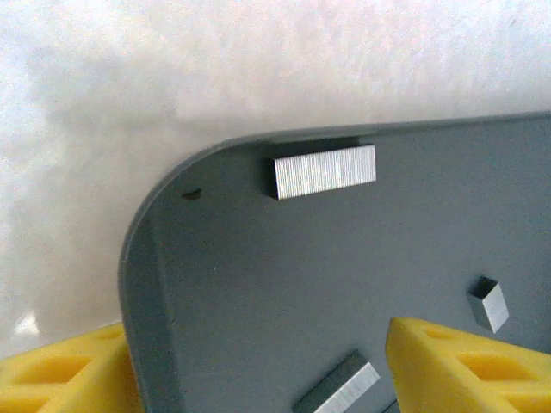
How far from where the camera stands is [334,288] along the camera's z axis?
0.124 meters

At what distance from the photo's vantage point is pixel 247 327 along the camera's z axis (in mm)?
113

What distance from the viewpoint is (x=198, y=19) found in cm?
8.7

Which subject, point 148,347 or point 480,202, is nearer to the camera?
point 148,347

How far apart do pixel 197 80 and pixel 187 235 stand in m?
0.043

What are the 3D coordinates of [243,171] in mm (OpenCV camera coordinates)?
(-8, -11, 99)

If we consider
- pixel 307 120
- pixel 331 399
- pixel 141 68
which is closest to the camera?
pixel 141 68

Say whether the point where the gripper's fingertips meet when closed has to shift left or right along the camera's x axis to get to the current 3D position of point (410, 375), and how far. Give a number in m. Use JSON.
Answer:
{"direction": "right", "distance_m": 0.032}

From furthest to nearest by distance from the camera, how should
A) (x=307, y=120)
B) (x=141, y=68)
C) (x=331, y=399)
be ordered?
(x=331, y=399) → (x=307, y=120) → (x=141, y=68)

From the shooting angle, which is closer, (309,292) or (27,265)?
(27,265)

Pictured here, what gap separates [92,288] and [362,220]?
9.0 cm

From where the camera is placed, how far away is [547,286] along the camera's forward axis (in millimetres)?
189

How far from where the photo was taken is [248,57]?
9.5 cm

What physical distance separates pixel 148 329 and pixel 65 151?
0.049 meters

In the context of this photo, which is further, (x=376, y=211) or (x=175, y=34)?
(x=376, y=211)

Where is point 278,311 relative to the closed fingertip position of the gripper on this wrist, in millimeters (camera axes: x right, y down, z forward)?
(2, 1, 24)

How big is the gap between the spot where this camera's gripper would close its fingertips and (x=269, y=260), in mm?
25

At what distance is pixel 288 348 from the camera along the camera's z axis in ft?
0.402

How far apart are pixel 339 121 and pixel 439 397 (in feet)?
0.266

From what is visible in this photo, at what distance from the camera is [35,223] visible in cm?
8.5

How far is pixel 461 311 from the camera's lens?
0.159 m

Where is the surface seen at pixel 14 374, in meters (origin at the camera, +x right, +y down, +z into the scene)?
(-0.048, 0.031, 0.063)

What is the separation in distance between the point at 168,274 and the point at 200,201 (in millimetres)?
23

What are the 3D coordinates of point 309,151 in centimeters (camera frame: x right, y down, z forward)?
(1.2, -1.7, 10.6)

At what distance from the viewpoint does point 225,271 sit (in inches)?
4.13

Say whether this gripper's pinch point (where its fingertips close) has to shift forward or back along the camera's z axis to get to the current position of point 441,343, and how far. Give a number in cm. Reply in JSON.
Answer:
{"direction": "back", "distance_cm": 2.0}
